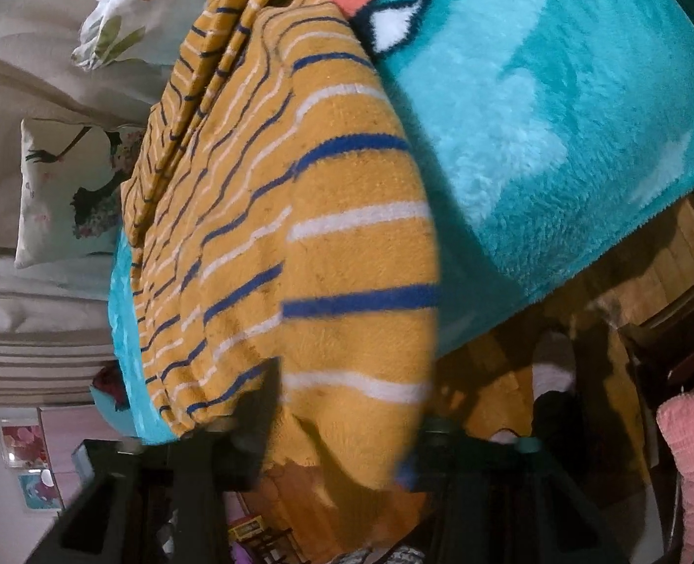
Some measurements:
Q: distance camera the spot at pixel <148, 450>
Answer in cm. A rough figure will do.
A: Around 6 centimeters
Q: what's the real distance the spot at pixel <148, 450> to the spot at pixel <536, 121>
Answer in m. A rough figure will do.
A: Around 0.14 meters
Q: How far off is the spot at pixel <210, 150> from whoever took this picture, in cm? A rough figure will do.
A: Around 18 centimeters
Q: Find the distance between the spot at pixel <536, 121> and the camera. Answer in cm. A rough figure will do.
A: Around 7 centimeters
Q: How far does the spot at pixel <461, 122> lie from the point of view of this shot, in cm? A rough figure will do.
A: Around 8 centimeters
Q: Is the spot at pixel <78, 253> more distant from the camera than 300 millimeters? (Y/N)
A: Y
